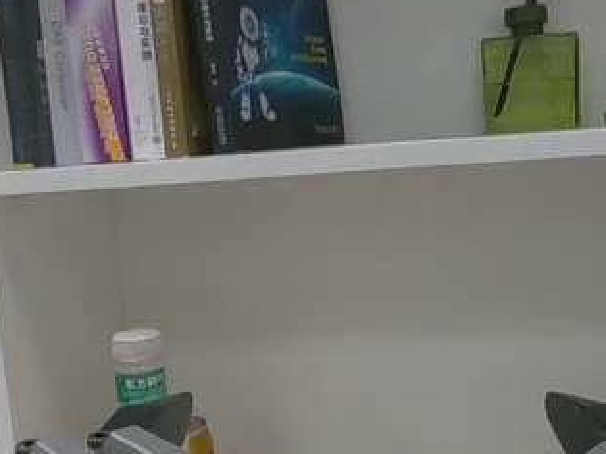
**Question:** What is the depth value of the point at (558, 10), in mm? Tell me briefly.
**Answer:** Measured from the camera, the point at (558, 10) is 728 mm away.

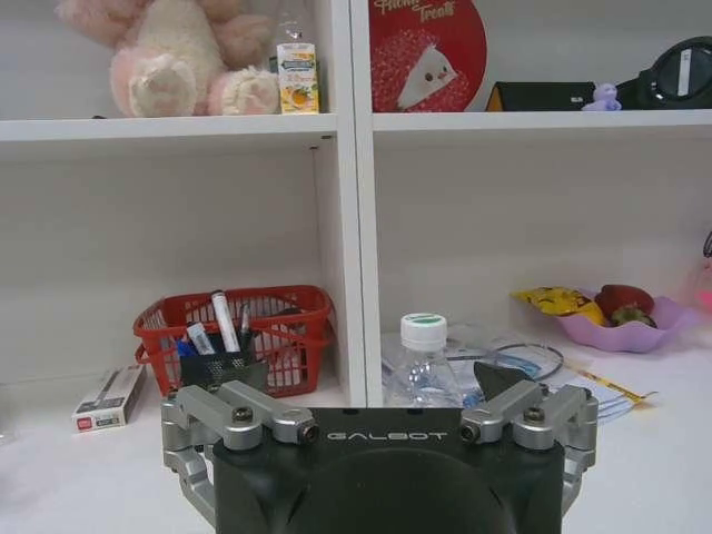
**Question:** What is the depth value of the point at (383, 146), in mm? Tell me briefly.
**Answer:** Measured from the camera, the point at (383, 146) is 620 mm away.

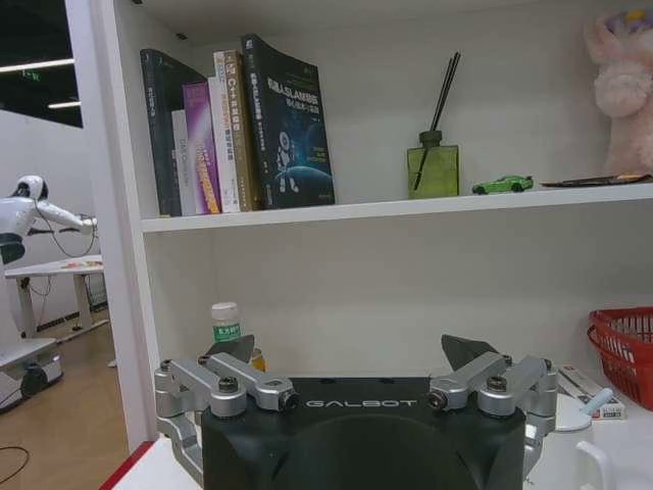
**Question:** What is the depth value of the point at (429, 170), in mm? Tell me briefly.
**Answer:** Measured from the camera, the point at (429, 170) is 713 mm away.

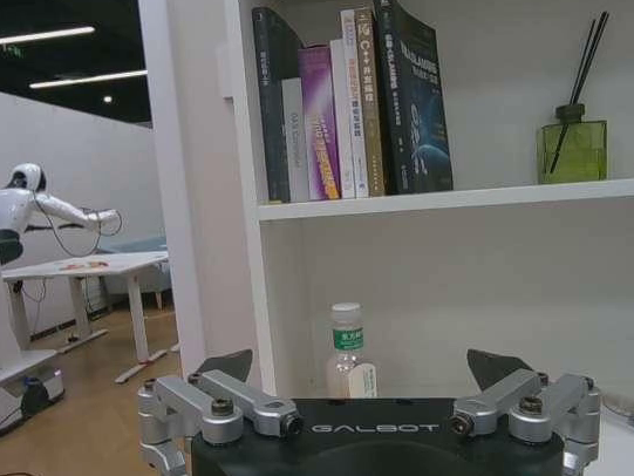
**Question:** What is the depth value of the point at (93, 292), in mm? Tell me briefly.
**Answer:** Measured from the camera, the point at (93, 292) is 4936 mm away.

